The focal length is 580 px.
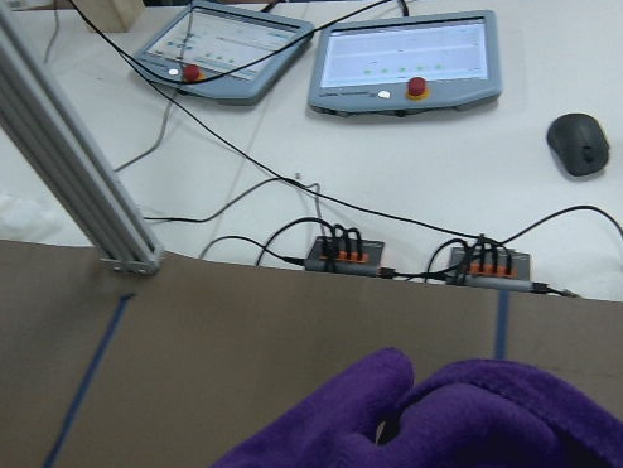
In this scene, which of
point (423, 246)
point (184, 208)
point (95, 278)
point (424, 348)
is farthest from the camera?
point (184, 208)

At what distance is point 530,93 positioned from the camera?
89.0cm

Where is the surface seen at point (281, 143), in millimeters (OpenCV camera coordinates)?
(-47, -143, 924)

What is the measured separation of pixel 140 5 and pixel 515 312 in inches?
40.80

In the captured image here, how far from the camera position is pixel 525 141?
83.2cm

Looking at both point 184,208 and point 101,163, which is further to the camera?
point 184,208

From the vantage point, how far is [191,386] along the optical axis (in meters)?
0.57

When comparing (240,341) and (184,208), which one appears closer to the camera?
(240,341)

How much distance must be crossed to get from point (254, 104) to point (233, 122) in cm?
5.1

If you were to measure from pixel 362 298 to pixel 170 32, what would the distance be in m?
0.76

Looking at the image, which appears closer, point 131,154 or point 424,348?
point 424,348

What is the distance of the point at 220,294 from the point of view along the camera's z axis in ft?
2.06

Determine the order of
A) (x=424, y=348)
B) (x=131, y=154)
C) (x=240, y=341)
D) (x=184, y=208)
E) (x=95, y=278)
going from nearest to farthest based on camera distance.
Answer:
(x=424, y=348) < (x=240, y=341) < (x=95, y=278) < (x=184, y=208) < (x=131, y=154)

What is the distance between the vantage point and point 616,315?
0.53 meters

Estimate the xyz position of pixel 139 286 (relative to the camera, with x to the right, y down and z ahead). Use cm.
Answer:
(-19.3, 6.0, 65.6)

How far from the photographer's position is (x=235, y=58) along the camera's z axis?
1.03 meters

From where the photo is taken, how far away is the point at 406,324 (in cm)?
56.7

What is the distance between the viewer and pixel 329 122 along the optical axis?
0.93 metres

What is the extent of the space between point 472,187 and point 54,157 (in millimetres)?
525

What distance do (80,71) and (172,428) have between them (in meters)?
0.85

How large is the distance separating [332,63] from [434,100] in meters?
0.20

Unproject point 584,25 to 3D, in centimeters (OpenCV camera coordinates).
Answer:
(45.2, -34.4, 96.8)

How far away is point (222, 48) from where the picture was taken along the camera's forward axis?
1.06m
